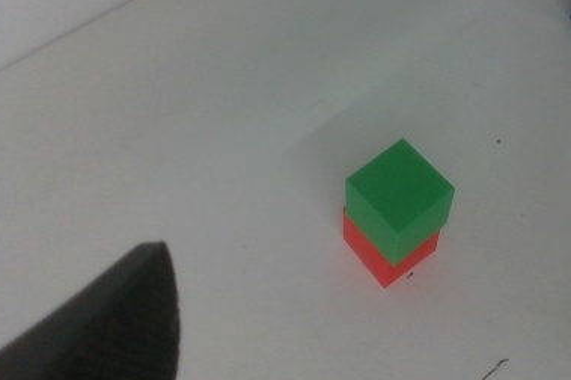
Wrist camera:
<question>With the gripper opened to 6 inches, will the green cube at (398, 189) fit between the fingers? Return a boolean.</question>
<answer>True</answer>
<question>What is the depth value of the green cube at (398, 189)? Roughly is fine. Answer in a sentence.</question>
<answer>The distance between the camera and the green cube at (398, 189) comes out to 17 inches.</answer>
